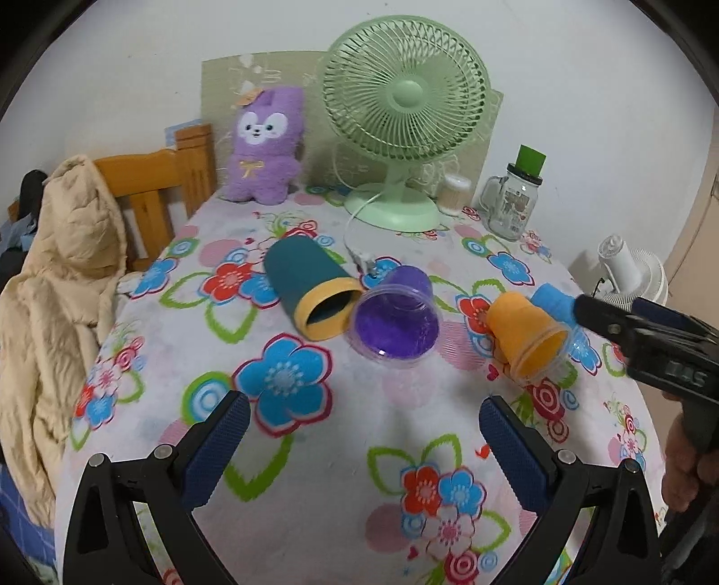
how much further is the point at (x=354, y=182) than the purple cup at (x=396, y=317) from the cam
0.246 m

What's the 3D distance the point at (x=301, y=93) to the purple cup at (x=396, y=317)?
0.429 m

Where along the depth axis is the point at (x=317, y=109), counting from the camera?
0.407 m

Do you think the point at (x=383, y=380) or the point at (x=301, y=93) is closer to the camera?
The point at (x=383, y=380)

Next, the distance between the point at (x=383, y=380) and the point at (x=234, y=328).
0.149 m

Depth order question: does the point at (x=326, y=319) come after the point at (x=310, y=173) going away from the camera? Reply YES or NO.
NO

